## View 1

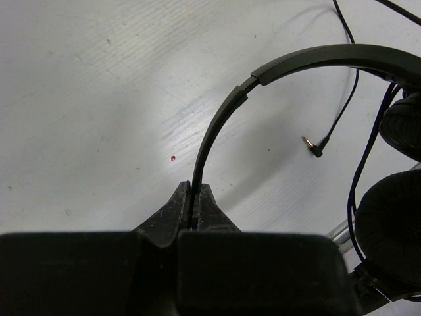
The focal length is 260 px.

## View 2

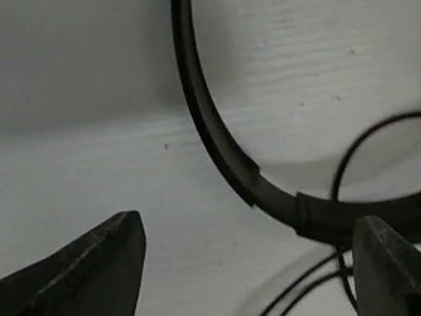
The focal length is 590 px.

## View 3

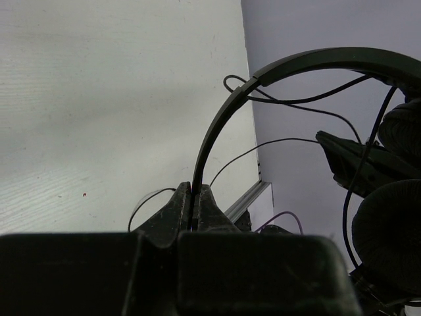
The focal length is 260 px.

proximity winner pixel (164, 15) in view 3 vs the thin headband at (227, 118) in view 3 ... The thin headband at (227, 118) in view 3
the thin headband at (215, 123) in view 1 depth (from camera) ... 12 cm
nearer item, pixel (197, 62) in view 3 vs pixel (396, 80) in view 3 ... Pixel (396, 80) in view 3
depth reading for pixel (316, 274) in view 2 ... 25 cm
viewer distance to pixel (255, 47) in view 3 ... 76 cm
